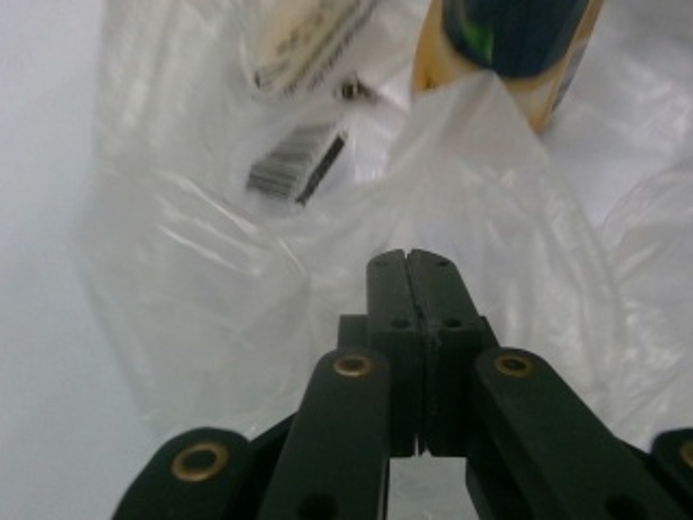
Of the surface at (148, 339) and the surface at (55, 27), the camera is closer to the surface at (148, 339).
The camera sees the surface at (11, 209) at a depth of 16 centimeters.
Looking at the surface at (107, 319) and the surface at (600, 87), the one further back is the surface at (600, 87).
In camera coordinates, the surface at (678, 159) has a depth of 20 centimeters.
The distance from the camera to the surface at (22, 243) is 15 centimeters.
